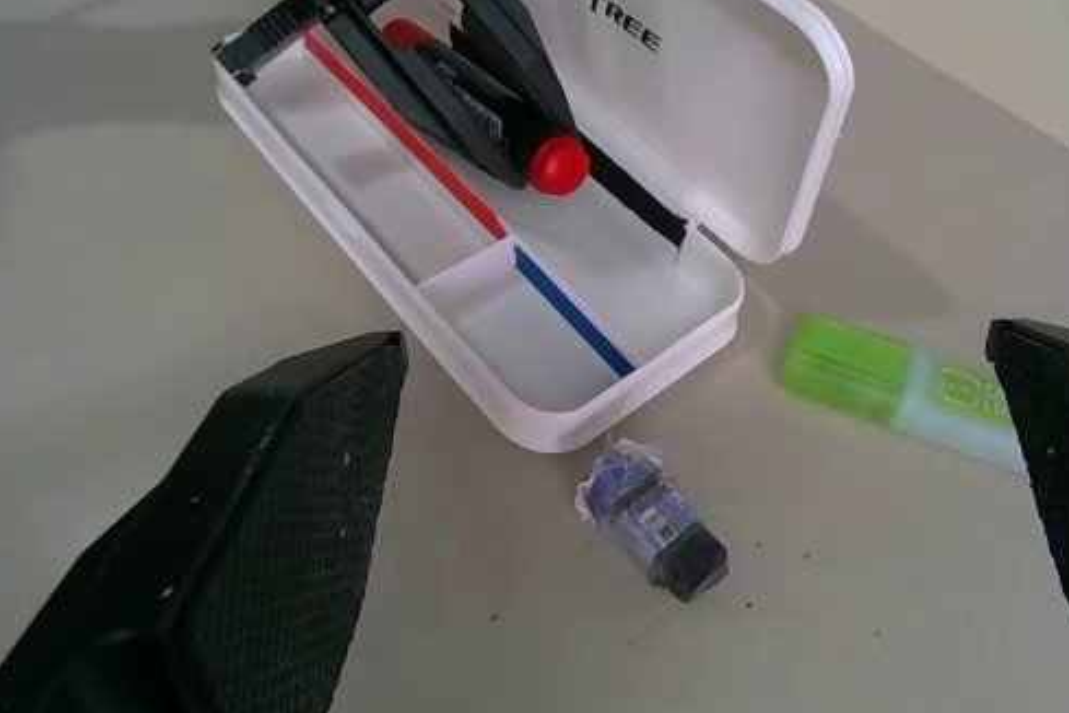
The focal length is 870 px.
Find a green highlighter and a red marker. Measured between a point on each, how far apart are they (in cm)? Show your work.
Green highlighter: pixel (855, 370), depth ≈ 23.3 cm
Red marker: pixel (554, 158), depth ≈ 25.3 cm
Difference in the image plane ≈ 10.2 cm
Depth difference = 25.3 - 23.3 = 2.0 cm
Distance = √(difference in the image plane² + depth difference²) = √(10.2² + 2.0²) = 10.4 cm
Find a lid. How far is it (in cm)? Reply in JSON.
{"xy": [705, 75], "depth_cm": 21.6}
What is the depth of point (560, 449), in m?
0.218
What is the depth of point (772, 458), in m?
0.226
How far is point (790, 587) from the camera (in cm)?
20.4
